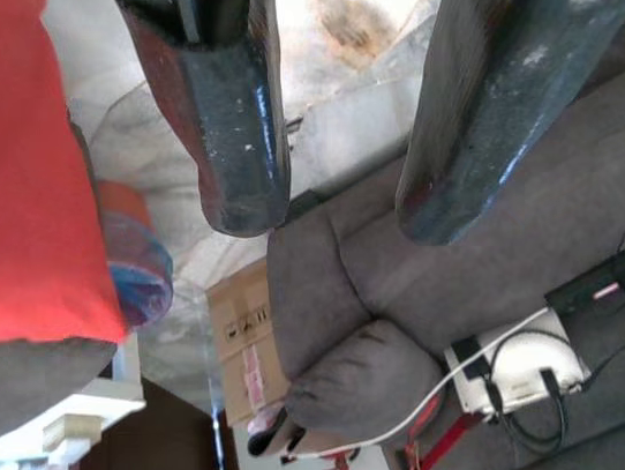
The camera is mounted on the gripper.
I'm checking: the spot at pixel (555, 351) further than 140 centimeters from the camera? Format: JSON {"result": false}
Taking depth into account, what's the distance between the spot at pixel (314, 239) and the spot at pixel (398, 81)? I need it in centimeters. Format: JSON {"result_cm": 40.8}
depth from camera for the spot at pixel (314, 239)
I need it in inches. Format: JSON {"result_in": 42.4}
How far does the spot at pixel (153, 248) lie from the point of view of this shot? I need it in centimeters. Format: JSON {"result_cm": 92.0}
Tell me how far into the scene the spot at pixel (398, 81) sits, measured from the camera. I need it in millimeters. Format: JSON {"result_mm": 1015}
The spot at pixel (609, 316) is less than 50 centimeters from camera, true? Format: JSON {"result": false}
